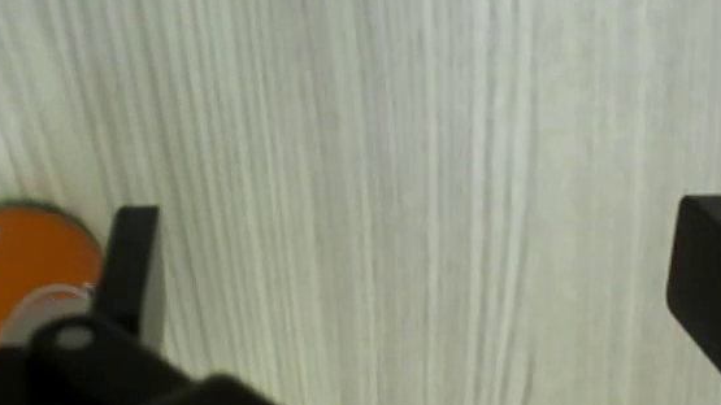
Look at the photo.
In camera coordinates, the spot at column 433, row 365 has a depth of 36.0 centimetres.
Of the spot at column 242, row 95 and the spot at column 366, row 288, the shallower in depth is the spot at column 242, row 95.
From the spot at column 433, row 365 to the spot at column 366, row 288 it is 4.4 centimetres.
